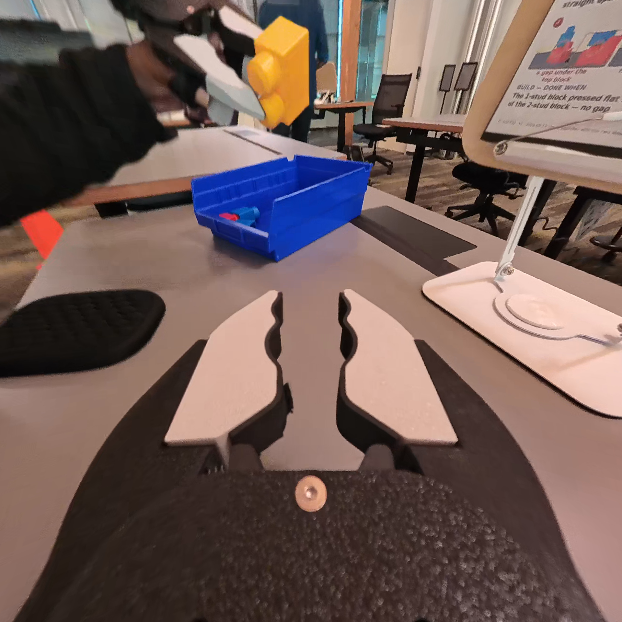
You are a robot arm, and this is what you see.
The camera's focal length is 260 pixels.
**Question:** How far is the surface at <389, 401> from where the picture was taken?
**Answer:** 7.2 centimeters

**Question:** what's the real distance the surface at <572, 308> to the surface at <389, 401>
**Answer:** 38.5 centimeters

**Question:** What's the distance between the surface at <256, 99> and the surface at <178, 48>?
**Answer:** 7.5 centimeters

